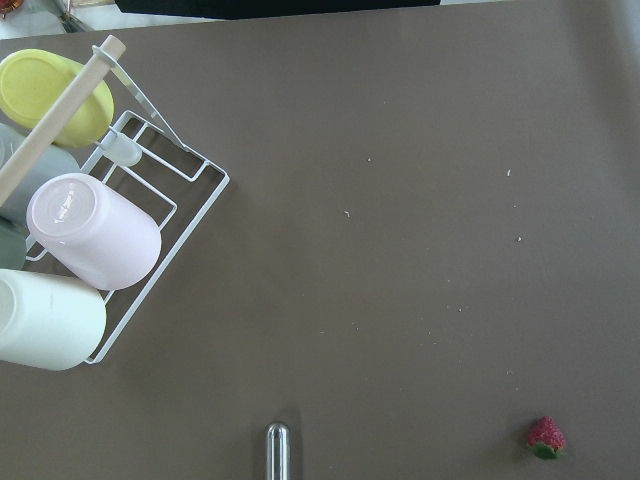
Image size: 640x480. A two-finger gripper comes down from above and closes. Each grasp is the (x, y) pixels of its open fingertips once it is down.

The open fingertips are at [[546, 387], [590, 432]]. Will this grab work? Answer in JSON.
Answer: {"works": false, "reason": "misses"}

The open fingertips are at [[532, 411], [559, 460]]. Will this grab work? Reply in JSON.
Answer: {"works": true}

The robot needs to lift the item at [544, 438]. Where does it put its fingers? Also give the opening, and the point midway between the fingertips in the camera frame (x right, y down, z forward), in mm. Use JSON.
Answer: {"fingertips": [[525, 417], [560, 458]], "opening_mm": 48, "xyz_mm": [208, 183, 435]}

